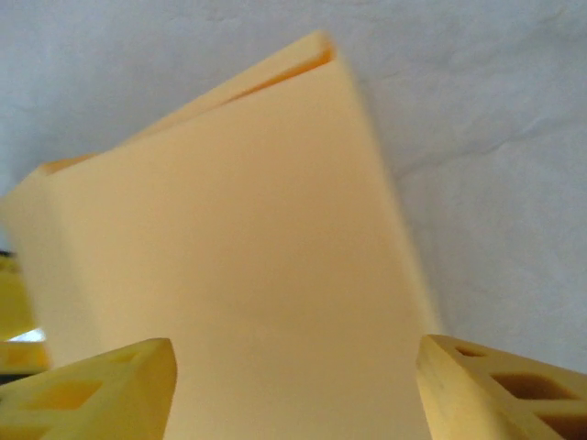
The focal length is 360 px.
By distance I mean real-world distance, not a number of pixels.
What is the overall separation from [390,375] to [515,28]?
0.460ft

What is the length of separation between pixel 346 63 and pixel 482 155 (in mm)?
65

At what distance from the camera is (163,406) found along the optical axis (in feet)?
0.288

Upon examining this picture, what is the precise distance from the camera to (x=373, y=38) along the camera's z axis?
0.472ft

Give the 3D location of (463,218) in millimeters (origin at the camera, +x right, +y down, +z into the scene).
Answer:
(68, -1, 139)

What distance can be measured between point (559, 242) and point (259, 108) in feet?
0.426

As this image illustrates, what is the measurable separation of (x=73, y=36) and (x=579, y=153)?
0.252 m

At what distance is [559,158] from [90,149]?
9.04 inches

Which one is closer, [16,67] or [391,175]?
[391,175]

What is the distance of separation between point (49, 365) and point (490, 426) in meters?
0.185

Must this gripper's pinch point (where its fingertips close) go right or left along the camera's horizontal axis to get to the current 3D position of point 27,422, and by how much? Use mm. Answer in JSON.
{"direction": "left", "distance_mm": 44}

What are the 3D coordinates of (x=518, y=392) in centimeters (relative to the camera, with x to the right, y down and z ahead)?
(4.6, 3.4, 7.2)

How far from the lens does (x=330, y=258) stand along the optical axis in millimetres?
156

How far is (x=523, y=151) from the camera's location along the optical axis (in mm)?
129

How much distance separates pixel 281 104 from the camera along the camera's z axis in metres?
0.160

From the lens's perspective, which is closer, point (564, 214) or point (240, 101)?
point (564, 214)

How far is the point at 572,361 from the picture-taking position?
0.131 meters

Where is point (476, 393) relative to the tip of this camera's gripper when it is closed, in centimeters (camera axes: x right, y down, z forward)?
(3.2, -0.4, -2.8)

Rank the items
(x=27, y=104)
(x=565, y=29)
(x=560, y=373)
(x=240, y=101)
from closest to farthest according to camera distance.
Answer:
(x=560, y=373)
(x=565, y=29)
(x=240, y=101)
(x=27, y=104)

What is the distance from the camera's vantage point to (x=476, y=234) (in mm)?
138

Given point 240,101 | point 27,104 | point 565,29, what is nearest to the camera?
point 565,29

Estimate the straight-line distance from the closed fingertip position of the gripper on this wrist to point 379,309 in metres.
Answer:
0.069

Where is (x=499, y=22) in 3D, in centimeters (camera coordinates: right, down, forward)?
(7.5, -7.1, 12.7)

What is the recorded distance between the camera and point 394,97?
144 millimetres

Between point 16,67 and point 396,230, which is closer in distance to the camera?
point 396,230

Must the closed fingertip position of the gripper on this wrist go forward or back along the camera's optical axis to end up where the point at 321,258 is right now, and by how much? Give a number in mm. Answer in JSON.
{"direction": "forward", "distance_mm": 64}

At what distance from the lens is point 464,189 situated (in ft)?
0.453
